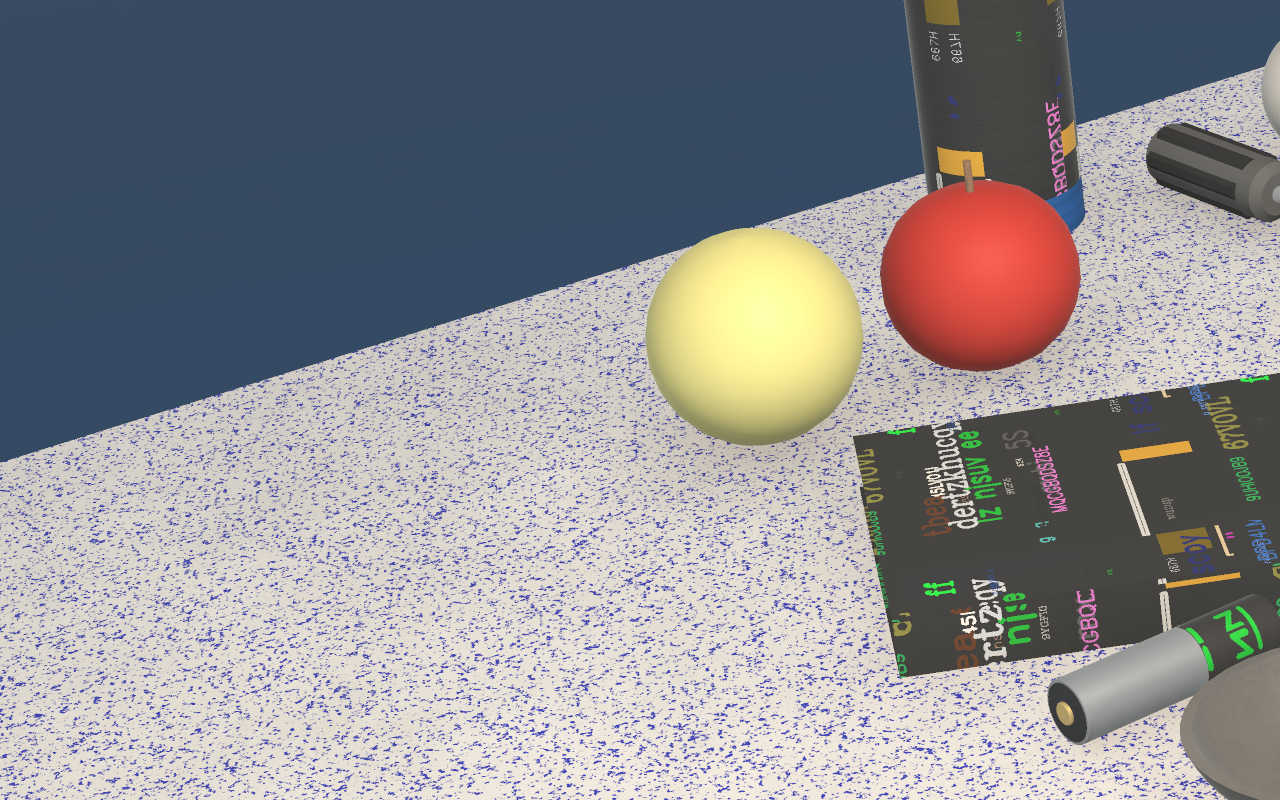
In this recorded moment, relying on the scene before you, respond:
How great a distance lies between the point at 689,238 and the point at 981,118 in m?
2.528

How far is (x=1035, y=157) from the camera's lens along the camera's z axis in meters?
1.323

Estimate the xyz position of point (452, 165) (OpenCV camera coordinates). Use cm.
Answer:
(-19.4, -24.3, 411.9)

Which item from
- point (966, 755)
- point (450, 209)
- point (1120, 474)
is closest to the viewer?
point (966, 755)

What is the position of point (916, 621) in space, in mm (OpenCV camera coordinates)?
(74, 60, 1070)

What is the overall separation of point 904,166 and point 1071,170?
260.4cm

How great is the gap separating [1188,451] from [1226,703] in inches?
5.70

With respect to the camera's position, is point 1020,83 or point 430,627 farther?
point 1020,83

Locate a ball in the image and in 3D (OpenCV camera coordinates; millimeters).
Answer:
[754, 336], at (34, -19, 1183)

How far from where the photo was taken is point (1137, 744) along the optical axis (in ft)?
3.368

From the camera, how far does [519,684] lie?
1105mm

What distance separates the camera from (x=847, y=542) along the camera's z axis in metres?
1.155

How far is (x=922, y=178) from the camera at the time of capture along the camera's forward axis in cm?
140.5

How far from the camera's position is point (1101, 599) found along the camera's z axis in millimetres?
1070

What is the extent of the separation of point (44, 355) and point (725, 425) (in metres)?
2.677

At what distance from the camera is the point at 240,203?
13.474 ft

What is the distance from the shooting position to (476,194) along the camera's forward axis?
13.230ft
